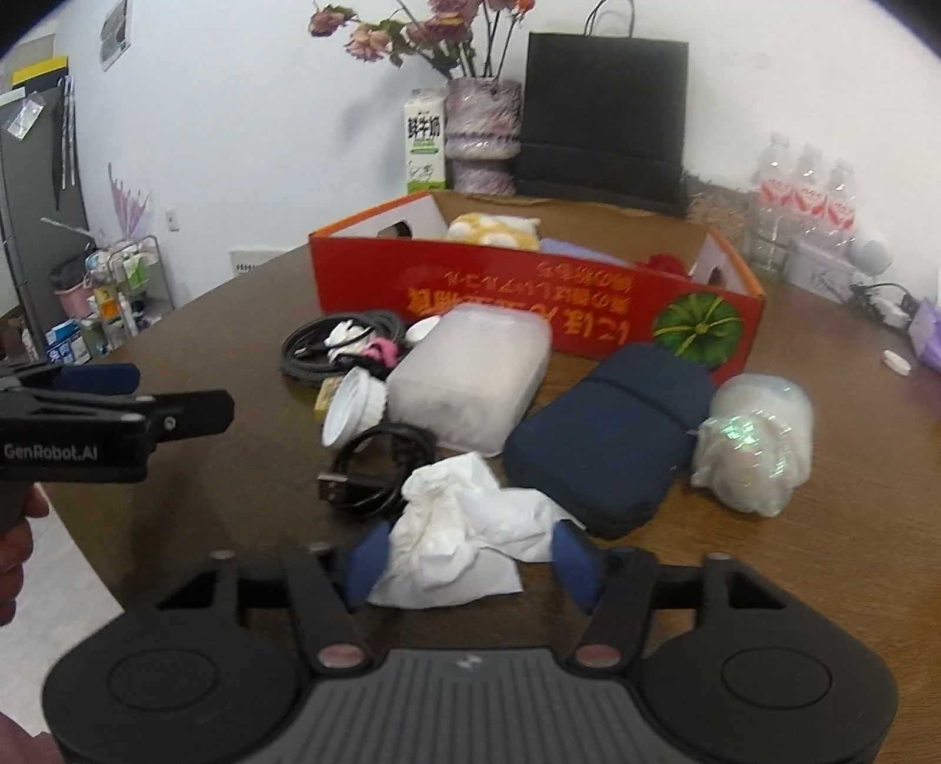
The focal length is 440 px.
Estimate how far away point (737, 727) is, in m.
0.036
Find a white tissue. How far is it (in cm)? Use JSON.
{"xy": [462, 529], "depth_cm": 14.0}
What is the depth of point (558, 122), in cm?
54.0
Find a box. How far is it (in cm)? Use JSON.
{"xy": [704, 317], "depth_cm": 23.8}
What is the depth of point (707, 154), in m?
0.544
